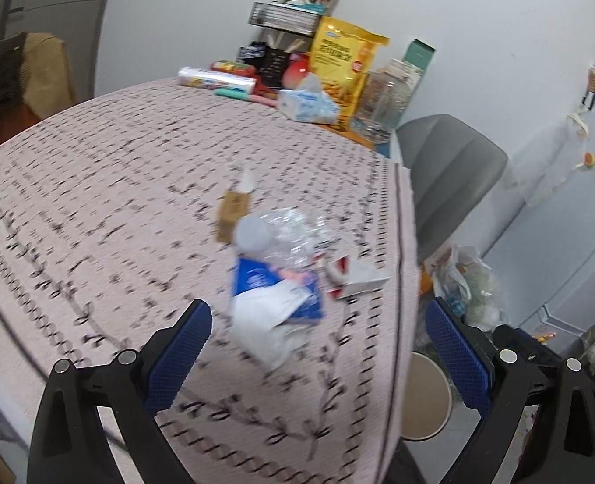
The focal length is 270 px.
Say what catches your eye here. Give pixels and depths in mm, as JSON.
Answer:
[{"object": "patterned tablecloth", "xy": [97, 207], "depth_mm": 223}]

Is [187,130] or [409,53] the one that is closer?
[187,130]

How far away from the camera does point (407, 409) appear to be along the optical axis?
62.6cm

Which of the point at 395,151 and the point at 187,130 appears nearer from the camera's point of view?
the point at 187,130

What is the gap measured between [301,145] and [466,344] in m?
0.451

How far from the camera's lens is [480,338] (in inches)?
2.92

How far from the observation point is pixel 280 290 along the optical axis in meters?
0.195

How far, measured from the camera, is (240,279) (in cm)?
20.5

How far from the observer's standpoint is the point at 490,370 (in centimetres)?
5.9

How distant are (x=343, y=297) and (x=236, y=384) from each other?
119 millimetres

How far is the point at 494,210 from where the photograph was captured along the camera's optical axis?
0.991m

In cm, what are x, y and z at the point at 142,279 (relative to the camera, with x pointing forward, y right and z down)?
(19.4, -12.8, 3.2)

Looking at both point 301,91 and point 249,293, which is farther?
point 301,91

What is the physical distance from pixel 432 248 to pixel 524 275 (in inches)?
20.16

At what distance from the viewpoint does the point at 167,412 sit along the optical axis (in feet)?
0.435

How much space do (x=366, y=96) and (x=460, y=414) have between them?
131.2 cm

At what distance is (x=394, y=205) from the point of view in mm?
421

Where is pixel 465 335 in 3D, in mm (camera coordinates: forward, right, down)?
(76, 58, 34)
